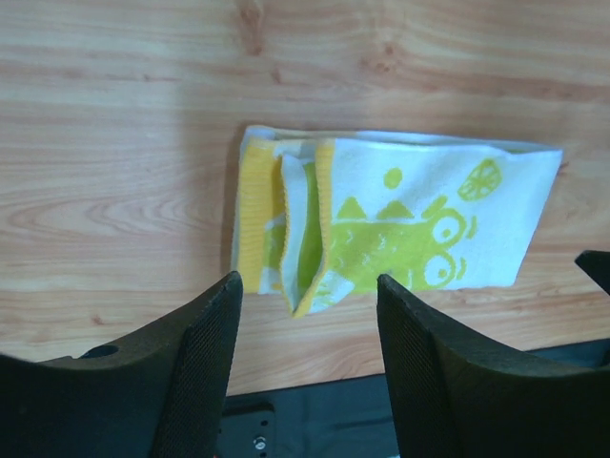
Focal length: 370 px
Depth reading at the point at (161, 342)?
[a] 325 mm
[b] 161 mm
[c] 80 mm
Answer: c
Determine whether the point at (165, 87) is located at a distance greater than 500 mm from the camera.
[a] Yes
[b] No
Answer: b
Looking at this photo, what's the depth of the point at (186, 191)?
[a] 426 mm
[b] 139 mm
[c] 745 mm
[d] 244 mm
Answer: d
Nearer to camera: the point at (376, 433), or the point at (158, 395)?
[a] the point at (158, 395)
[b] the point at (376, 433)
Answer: a
